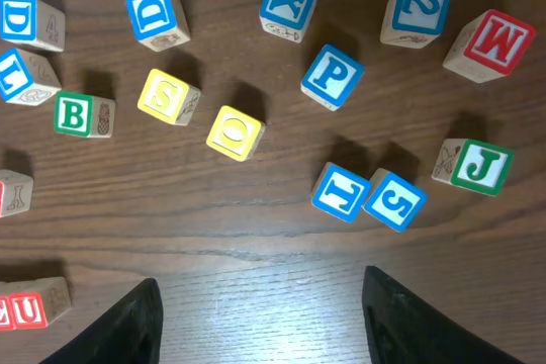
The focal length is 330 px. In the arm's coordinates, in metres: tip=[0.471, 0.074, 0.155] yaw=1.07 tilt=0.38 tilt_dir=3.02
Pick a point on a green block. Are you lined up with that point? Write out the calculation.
Green block: at (479, 176)
Going straight down, the gripper lands at: (283, 210)
Gap right in the image ~ 0.122 m
Gap up in the image ~ 0.031 m
Image right, in the arm's axes = (cos(yaw), sin(yaw)) = (cos(1.07), sin(1.07)) = (0.480, 0.877)
Image up, in the arm's axes = (-sin(yaw), cos(yaw)) = (-0.877, 0.480)
Move = gap right * image right + gap up * image up = 0.122 * (0.480, 0.877) + 0.031 * (-0.877, 0.480) = (0.031, 0.122) m
Target = tip + move = (0.471, 0.074) + (0.031, 0.122) = (0.502, 0.196) m
Distance to move = sqrt(0.031**2 + 0.122**2) = 0.126 m
Lined up (within 0.02 m)? 0.126 >= 0.02, so no
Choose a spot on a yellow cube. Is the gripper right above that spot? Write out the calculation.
Yellow cube: at (237, 130)
Going straight down, the gripper lands at: (283, 210)
Gap right in the image ~ -0.031 m
Gap up in the image ~ 0.058 m
Image right, in the arm's axes = (cos(yaw), sin(yaw)) = (cos(1.07), sin(1.07)) = (0.480, 0.877)
Image up, in the arm's axes = (-sin(yaw), cos(yaw)) = (-0.877, 0.480)
Move = gap right * image right + gap up * image up = -0.031 * (0.480, 0.877) + 0.058 * (-0.877, 0.480) = (-0.066, 0.001) m
Target = tip + move = (0.471, 0.074) + (-0.066, 0.001) = (0.405, 0.075) m
Distance to move = sqrt((-0.066)**2 + 0.001**2) = 0.066 m
Lined up (within 0.02 m)? 0.066 >= 0.02, so no
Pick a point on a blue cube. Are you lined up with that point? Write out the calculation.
Blue cube: at (333, 76)
Going straight down, the gripper lands at: (283, 210)
Gap right in the image ~ 0.031 m
Gap up in the image ~ 0.092 m
Image right, in the arm's axes = (cos(yaw), sin(yaw)) = (cos(1.07), sin(1.07)) = (0.480, 0.877)
Image up, in the arm's axes = (-sin(yaw), cos(yaw)) = (-0.877, 0.480)
Move = gap right * image right + gap up * image up = 0.031 * (0.480, 0.877) + 0.092 * (-0.877, 0.480) = (-0.066, 0.071) m
Target = tip + move = (0.471, 0.074) + (-0.066, 0.071) = (0.405, 0.145) m
Distance to move = sqrt((-0.066)**2 + 0.071**2) = 0.097 m
Lined up (within 0.02 m)? 0.097 >= 0.02, so no
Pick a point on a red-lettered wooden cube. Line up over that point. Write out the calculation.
Red-lettered wooden cube: at (494, 38)
Going straight down, the gripper lands at: (283, 210)
Gap right in the image ~ 0.124 m
Gap up in the image ~ 0.112 m
Image right, in the arm's axes = (cos(yaw), sin(yaw)) = (cos(1.07), sin(1.07)) = (0.480, 0.877)
Image up, in the arm's axes = (-sin(yaw), cos(yaw)) = (-0.877, 0.480)
Move = gap right * image right + gap up * image up = 0.124 * (0.480, 0.877) + 0.112 * (-0.877, 0.480) = (-0.039, 0.163) m
Target = tip + move = (0.471, 0.074) + (-0.039, 0.163) = (0.432, 0.237) m
Distance to move = sqrt((-0.039)**2 + 0.163**2) = 0.168 m
Lined up before moving (within 0.02 m)? 0.168 >= 0.02, so no
